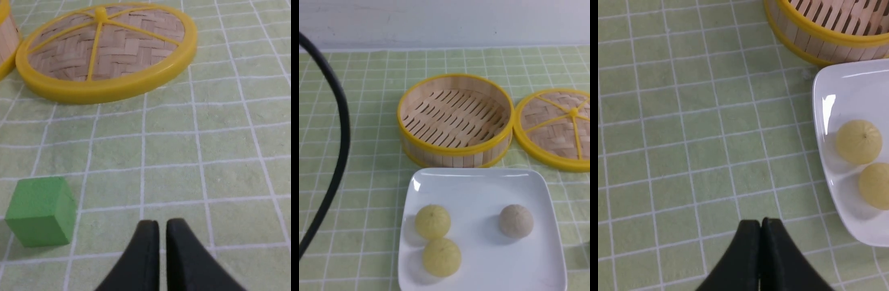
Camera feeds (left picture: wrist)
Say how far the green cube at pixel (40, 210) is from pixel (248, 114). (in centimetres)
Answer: Roughly 20.6 cm.
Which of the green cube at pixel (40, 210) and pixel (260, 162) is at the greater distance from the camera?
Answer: Pixel (260, 162).
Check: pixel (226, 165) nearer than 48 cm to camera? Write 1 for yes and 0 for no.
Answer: 1
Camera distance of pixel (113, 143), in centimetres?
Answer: Roughly 33.5 cm.
